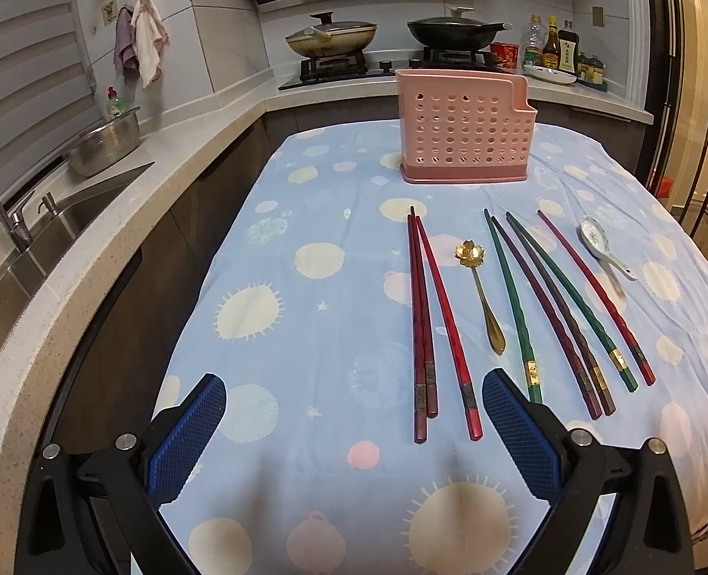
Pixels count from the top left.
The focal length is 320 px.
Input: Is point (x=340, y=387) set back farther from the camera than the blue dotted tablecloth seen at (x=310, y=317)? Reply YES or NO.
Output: NO.
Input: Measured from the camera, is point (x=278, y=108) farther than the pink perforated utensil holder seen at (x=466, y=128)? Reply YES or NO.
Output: YES.
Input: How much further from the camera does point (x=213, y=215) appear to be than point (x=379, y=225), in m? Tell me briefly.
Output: Just about 0.225 m.
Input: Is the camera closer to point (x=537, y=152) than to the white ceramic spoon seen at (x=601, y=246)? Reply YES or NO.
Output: NO.
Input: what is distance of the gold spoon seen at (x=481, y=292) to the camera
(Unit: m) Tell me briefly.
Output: I'd say 0.257 m.
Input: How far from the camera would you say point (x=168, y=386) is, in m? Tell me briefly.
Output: Roughly 0.223 m.
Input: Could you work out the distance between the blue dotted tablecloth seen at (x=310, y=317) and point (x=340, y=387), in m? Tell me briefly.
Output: My estimate is 0.070 m.
